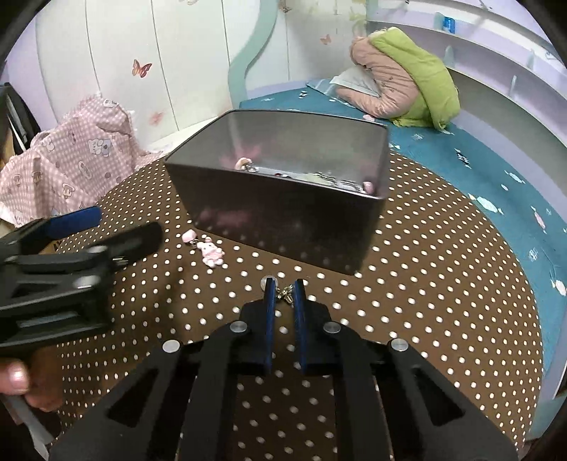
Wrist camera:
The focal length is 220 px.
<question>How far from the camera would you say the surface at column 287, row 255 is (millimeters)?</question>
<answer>153 mm or so.</answer>
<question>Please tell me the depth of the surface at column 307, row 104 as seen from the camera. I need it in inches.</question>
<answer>43.3 in from the camera.</answer>
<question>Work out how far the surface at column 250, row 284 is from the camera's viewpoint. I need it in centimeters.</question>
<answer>Its depth is about 14.4 cm.</answer>
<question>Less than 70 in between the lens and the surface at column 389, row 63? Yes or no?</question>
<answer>yes</answer>
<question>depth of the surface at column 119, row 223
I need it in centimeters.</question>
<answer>Somewhere near 19.7 cm.</answer>
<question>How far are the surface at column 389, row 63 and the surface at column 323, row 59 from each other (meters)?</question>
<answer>Estimated: 0.644 m.</answer>
